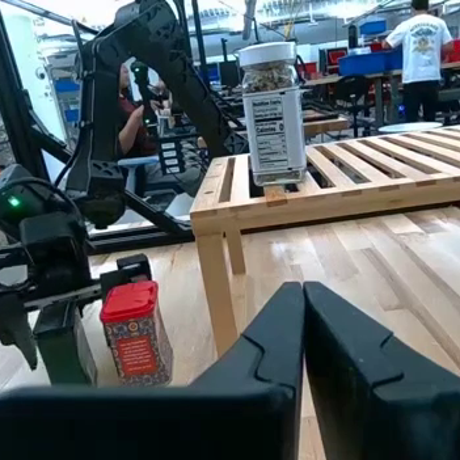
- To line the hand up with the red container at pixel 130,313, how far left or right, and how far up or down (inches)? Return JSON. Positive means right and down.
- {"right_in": -4.9, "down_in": 5.3}
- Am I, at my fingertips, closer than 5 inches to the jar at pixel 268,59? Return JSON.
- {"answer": false}
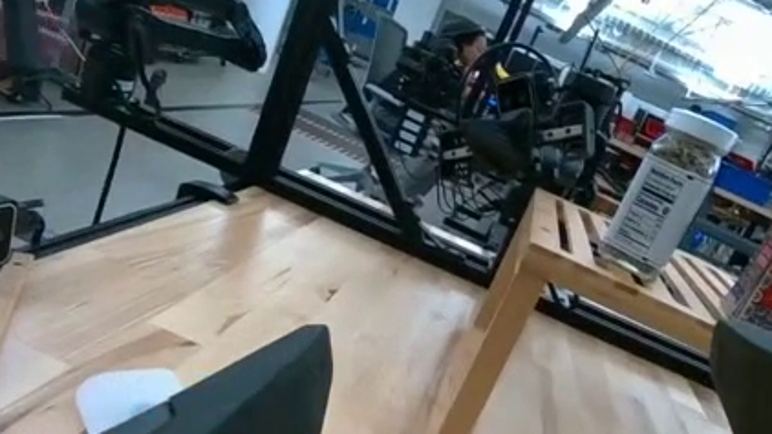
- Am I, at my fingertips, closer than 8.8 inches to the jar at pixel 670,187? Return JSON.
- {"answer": false}
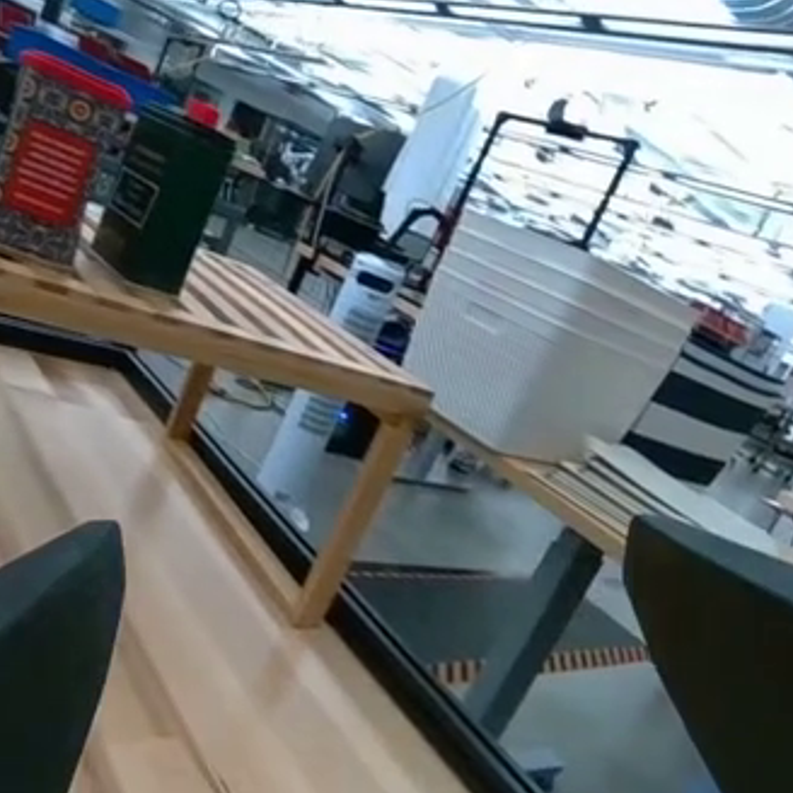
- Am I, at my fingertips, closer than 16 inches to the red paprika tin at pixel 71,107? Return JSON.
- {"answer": true}
